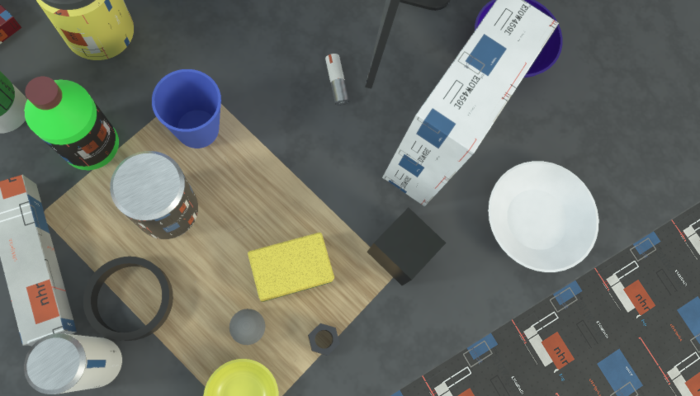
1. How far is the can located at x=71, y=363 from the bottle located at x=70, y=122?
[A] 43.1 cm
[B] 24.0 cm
[B]
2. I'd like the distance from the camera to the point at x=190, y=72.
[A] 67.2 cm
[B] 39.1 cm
[A]
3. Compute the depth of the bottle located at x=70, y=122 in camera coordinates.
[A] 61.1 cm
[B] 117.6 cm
[A]
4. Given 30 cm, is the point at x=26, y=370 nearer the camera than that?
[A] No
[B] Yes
[A]
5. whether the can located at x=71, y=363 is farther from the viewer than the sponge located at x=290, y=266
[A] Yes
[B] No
[B]
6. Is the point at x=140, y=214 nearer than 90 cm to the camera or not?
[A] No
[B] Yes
[B]
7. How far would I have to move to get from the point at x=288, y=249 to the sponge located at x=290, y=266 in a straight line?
2.0 cm.
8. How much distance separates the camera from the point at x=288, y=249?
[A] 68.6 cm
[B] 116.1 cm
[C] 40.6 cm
[A]
